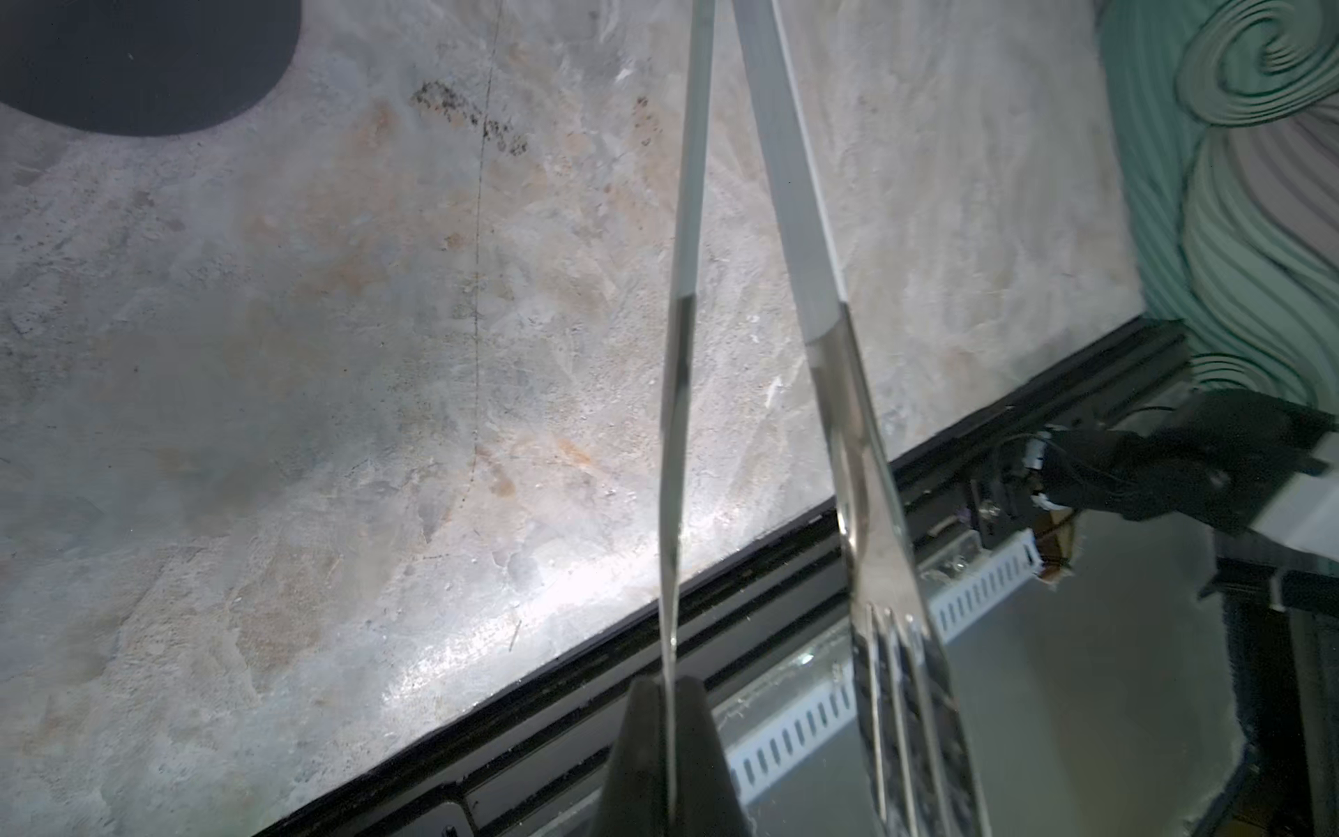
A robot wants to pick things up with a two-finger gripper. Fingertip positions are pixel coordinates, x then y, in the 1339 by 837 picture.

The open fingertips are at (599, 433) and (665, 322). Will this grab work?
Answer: No

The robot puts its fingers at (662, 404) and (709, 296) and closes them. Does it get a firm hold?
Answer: No

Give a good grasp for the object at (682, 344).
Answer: [[633, 459], [713, 308]]

